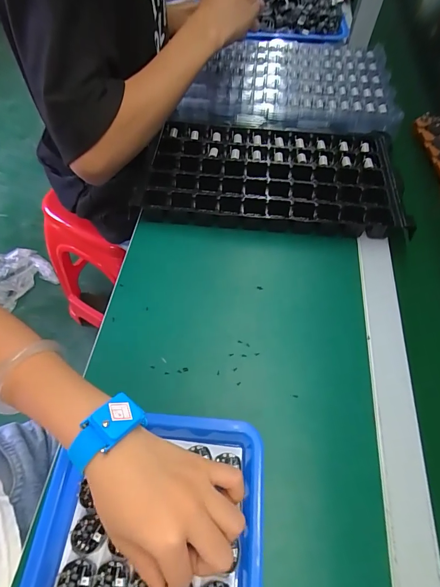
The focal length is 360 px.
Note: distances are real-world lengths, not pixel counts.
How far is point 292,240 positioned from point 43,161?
0.531 metres

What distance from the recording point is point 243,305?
419 millimetres

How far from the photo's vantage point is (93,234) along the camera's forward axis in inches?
30.67

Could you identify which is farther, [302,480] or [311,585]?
[302,480]

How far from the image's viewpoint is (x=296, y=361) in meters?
0.384

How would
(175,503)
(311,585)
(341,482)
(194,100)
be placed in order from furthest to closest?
(194,100) > (341,482) > (311,585) > (175,503)

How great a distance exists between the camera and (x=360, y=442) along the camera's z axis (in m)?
0.339

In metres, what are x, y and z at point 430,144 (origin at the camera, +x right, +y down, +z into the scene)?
(0.344, -0.242, 0.580)

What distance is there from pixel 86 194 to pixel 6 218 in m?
0.918

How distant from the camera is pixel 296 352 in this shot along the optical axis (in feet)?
1.285

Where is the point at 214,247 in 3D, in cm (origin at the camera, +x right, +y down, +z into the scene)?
(-0.7, -6.0, 46.2)

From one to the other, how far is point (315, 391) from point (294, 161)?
330 millimetres

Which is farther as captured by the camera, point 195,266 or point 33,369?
point 195,266

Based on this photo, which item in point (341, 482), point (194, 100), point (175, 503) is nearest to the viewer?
point (175, 503)

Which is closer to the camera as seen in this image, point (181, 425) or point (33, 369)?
point (33, 369)

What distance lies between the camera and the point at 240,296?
42.5 cm

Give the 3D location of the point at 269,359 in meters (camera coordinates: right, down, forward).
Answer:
(0.054, 0.072, 0.384)

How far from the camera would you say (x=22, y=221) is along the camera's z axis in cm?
136.1

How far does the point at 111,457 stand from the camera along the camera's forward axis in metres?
0.246

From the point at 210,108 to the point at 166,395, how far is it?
17.76 inches

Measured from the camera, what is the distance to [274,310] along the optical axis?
16.59 inches

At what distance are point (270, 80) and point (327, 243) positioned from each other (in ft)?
1.152

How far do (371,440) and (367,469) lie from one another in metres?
0.026
